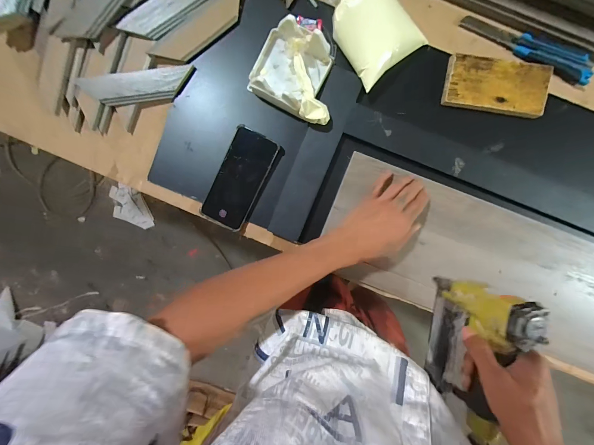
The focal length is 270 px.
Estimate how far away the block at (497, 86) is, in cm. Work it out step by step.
Opposite edges: (445, 77), (548, 94)
Real span parallel to the image plane ≈ 16.4 cm
Span in pixels = √((548 − 445)² + (94 − 77)²) = 104 px
Depth = focal length × real span ÷ span in pixels = 270 × 16.4 ÷ 104 = 42.6 cm
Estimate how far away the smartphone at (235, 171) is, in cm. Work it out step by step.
Opposite edges: (261, 134), (220, 224)
Real span parallel to the image plane ≈ 16.5 cm
Span in pixels = √((261 − 220)² + (224 − 134)²) = 99 px
Depth = focal length × real span ÷ span in pixels = 270 × 16.5 ÷ 99 = 45.0 cm
